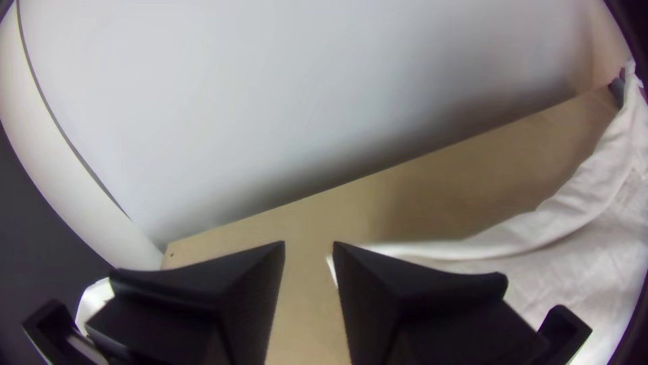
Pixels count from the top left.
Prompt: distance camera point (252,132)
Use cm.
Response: That's 43.3 cm.

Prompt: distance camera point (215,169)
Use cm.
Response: That's 48.3 cm.

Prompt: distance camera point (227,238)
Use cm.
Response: That's 27.0 cm.

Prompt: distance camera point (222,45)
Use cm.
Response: That's 32.4 cm.

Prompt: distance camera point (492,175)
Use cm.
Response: That's 17.8 cm.

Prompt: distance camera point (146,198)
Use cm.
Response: That's 53.3 cm.

